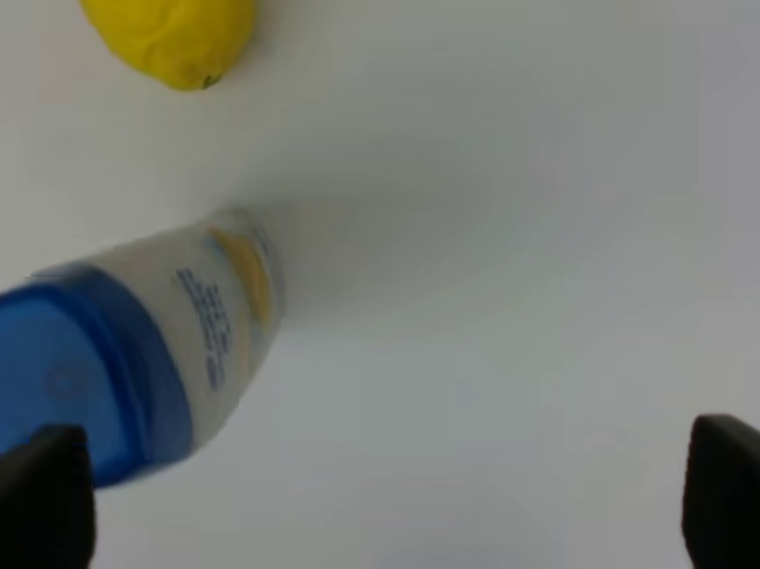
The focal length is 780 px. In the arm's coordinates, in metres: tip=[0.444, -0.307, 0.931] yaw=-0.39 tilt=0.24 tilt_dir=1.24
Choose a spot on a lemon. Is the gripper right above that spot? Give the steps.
Lemon: pixel (169, 4)
Spot straight below the gripper: (379, 261)
Gap right in the image: about -0.070 m
Gap up in the image: about 0.093 m
Image right, in the arm's axes = (cos(yaw), sin(yaw)) = (cos(-0.39), sin(-0.39)) = (0.925, -0.380)
Image up, in the arm's axes = (-sin(yaw), cos(yaw)) = (0.380, 0.925)
Move = gap right * image right + gap up * image up = -0.070 * (0.925, -0.380) + 0.093 * (0.380, 0.925) = (-0.029, 0.113) m
New position = tip + move = (0.444, -0.307) + (-0.029, 0.113) = (0.415, -0.194) m
Distance to move = sqrt((-0.029)^2 + 0.113^2) = 0.117 m
Lined up (within 0.02 m)? 0.117 >= 0.02, so no
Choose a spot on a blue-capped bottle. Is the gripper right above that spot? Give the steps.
Blue-capped bottle: pixel (136, 343)
Spot straight below the gripper: (379, 261)
Gap right in the image: about -0.052 m
Gap up in the image: about 0.007 m, ignoring height (the point only appears below the landing spot because of the viewpoint)
Image right, in the arm's axes = (cos(yaw), sin(yaw)) = (cos(-0.39), sin(-0.39)) = (0.925, -0.380)
Image up, in the arm's axes = (-sin(yaw), cos(yaw)) = (0.380, 0.925)
Move = gap right * image right + gap up * image up = -0.052 * (0.925, -0.380) + 0.007 * (0.380, 0.925) = (-0.045, 0.026) m
New position = tip + move = (0.444, -0.307) + (-0.045, 0.026) = (0.399, -0.281) m
Distance to move = sqrt((-0.045)^2 + 0.026^2) = 0.052 m
Lined up (within 0.02 m)? 0.052 >= 0.02, so no
